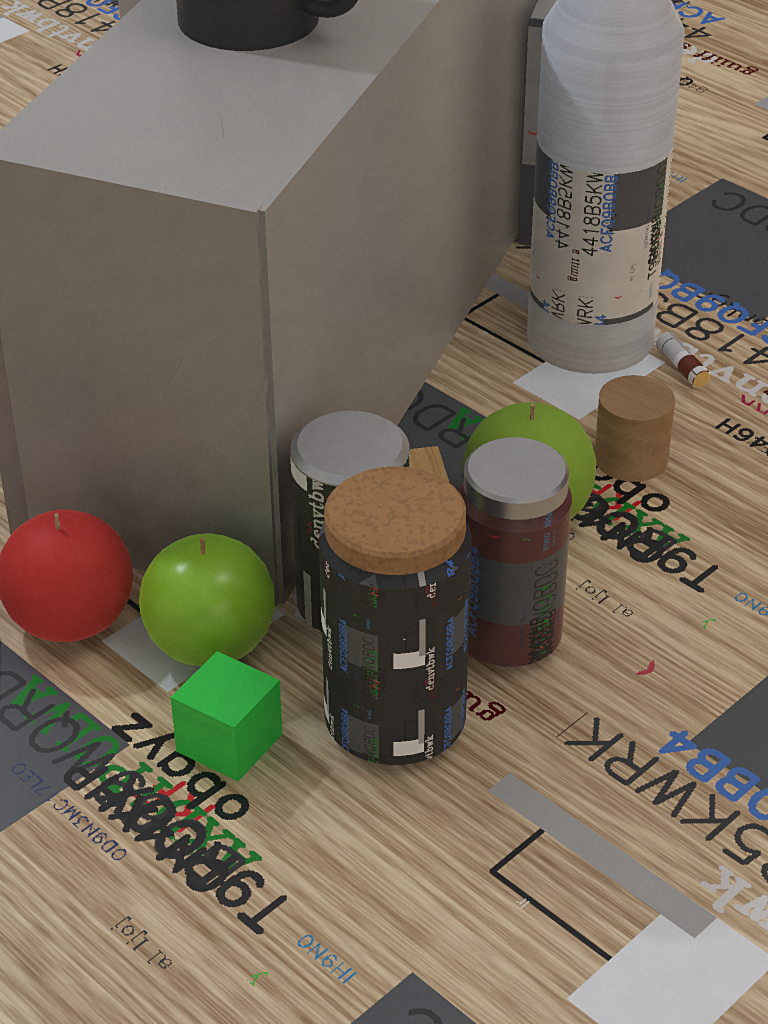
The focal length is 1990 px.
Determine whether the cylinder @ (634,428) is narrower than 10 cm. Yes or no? yes
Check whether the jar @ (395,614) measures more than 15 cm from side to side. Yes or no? no
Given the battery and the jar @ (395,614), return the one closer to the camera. the jar
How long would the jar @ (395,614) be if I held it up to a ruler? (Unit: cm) 16.3 cm
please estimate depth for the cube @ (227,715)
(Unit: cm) 104.9 cm
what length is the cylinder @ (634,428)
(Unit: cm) 6.7 cm
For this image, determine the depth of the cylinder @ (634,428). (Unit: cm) 123.7 cm
